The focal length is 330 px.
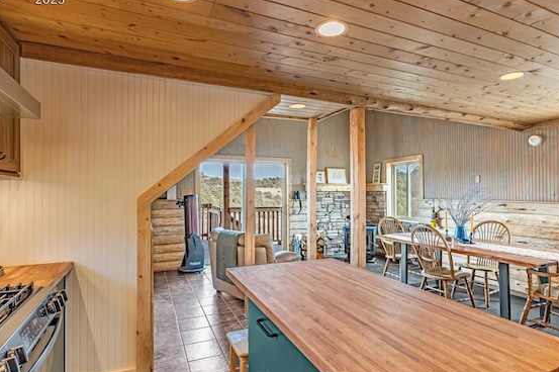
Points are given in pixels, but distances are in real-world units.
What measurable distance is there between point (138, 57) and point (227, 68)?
1.96 feet

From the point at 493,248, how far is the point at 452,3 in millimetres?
3064

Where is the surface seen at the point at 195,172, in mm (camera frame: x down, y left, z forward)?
(-258, 1592, 6349)

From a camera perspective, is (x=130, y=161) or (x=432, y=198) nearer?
(x=130, y=161)

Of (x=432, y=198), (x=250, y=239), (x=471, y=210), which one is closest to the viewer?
(x=250, y=239)

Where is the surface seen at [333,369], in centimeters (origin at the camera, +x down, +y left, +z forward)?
(48, -14, 86)

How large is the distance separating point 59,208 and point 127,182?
44cm

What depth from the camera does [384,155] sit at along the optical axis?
7.34 meters

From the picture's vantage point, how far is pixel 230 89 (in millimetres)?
2668

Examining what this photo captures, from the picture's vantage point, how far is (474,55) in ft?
7.22

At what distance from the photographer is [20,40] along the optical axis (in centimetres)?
204

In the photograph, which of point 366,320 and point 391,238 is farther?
point 391,238

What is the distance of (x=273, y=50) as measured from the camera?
2137 mm

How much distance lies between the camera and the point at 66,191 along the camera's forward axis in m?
2.23

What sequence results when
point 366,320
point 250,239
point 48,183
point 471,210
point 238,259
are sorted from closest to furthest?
point 366,320 < point 48,183 < point 250,239 < point 238,259 < point 471,210

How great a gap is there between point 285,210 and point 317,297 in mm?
5637

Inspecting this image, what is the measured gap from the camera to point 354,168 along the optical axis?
327cm

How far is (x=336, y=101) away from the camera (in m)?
3.08

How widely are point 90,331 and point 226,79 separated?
79.9 inches

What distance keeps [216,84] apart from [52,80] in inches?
41.8

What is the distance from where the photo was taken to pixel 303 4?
5.21 feet

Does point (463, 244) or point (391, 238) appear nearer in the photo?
point (463, 244)

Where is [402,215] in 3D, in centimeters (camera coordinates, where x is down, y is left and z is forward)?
(64, -265, 701)
